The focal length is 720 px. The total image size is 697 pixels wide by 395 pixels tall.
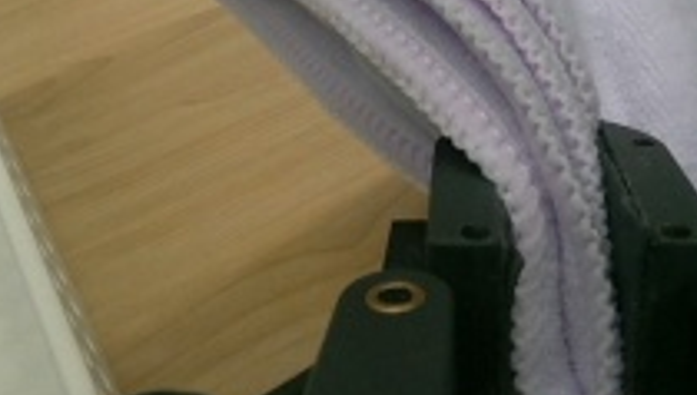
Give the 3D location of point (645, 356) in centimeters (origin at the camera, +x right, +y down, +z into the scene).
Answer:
(3.3, 1.8, 7.7)

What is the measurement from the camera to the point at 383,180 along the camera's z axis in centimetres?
29.4

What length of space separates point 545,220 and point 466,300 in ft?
0.064

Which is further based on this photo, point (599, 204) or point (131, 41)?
point (131, 41)

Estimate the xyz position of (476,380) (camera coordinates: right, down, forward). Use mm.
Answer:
(14, 20, 79)

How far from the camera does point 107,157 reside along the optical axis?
0.320 m

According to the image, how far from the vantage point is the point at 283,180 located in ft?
0.984

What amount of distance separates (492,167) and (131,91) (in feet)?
0.925

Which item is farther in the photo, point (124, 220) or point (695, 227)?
point (124, 220)

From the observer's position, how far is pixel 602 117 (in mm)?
106

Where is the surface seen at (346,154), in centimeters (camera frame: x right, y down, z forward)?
(0.0, -1.8, 30.4)

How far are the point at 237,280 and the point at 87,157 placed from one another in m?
0.095

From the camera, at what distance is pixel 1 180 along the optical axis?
206mm

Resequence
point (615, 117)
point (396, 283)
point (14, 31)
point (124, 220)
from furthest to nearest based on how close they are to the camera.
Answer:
point (14, 31) → point (124, 220) → point (615, 117) → point (396, 283)

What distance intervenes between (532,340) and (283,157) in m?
0.229

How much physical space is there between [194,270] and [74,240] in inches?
2.00

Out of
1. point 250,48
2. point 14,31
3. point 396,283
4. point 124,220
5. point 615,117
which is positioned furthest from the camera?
point 14,31

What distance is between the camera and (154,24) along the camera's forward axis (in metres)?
0.371

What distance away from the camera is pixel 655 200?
7.9 centimetres

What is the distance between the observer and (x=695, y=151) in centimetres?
11.0

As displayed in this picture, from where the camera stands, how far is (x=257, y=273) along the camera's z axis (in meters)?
0.275

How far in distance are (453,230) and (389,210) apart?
206mm

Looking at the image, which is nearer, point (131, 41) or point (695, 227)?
point (695, 227)
